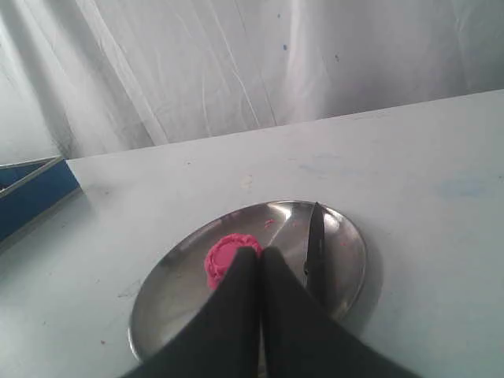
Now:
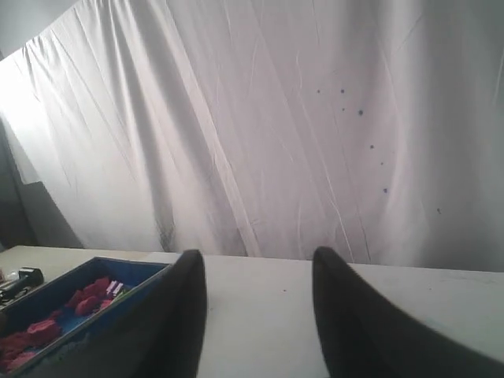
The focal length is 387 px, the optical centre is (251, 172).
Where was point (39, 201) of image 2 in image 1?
out of view
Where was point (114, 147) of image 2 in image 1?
out of view
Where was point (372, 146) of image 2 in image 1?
out of view
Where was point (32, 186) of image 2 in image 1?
out of view
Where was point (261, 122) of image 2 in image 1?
out of view
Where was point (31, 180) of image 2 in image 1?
out of view
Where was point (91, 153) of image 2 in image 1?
out of view
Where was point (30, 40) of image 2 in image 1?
out of view
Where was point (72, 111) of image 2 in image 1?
out of view
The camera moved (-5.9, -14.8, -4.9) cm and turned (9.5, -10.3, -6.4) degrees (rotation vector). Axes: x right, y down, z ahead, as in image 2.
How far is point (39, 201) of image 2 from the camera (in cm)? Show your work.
Match in image 1: out of view, so can't triangulate
Estimated depth: about 211.7 cm
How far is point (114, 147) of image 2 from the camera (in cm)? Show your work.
Match in image 1: out of view, so can't triangulate
Estimated depth: about 153.9 cm
